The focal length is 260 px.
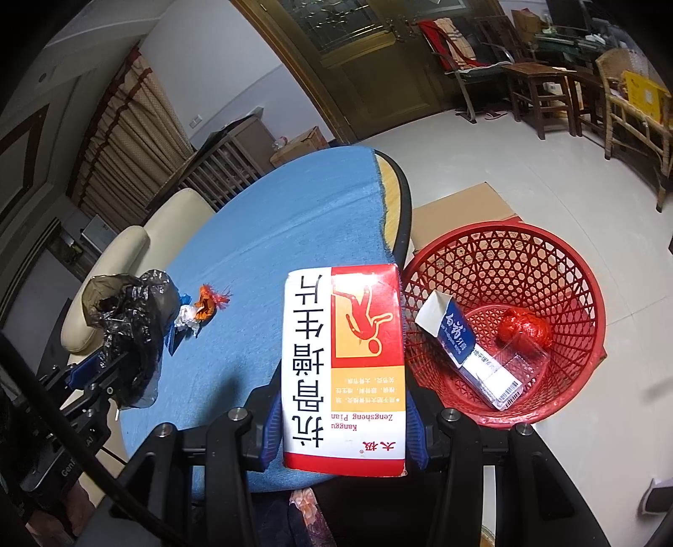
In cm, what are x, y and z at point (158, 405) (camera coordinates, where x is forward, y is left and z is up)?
(33.6, 31.9, -19.4)

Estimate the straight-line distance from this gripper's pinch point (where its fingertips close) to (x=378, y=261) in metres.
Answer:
0.160

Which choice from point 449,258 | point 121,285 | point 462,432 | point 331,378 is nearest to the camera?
point 462,432

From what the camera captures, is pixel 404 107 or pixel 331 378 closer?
pixel 331 378

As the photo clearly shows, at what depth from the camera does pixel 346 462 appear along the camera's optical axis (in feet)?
0.257

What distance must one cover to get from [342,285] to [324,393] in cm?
4.0

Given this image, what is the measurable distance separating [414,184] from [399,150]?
62.0cm

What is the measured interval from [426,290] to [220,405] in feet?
0.964

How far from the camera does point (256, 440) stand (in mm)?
65

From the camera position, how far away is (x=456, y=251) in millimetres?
312

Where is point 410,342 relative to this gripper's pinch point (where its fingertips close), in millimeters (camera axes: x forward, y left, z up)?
(163, -82, -20)

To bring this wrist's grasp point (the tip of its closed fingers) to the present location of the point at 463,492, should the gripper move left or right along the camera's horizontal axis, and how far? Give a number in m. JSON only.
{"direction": "right", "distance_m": 0.028}

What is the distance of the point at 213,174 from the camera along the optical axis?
1983 mm

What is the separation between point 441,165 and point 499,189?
1.610 feet

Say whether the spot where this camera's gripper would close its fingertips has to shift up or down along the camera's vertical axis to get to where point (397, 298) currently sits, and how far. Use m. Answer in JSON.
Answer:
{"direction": "up", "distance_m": 0.035}

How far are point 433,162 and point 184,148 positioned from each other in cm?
278.5

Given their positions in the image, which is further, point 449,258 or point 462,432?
point 449,258

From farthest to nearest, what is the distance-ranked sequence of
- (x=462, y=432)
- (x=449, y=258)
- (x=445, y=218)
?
1. (x=445, y=218)
2. (x=449, y=258)
3. (x=462, y=432)

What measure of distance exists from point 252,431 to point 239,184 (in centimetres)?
246.6

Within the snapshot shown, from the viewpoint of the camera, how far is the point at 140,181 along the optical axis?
2577 mm

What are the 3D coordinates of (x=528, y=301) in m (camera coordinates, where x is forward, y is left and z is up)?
(0.302, -0.275, -0.010)

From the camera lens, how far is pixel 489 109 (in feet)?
5.257

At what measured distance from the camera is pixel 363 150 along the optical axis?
0.483m

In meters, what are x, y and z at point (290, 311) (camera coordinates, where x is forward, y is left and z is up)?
(0.097, 0.019, -0.006)

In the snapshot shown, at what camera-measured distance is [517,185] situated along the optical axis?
102.2 centimetres

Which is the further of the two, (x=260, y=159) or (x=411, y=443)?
(x=260, y=159)

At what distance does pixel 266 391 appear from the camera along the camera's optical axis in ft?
0.288
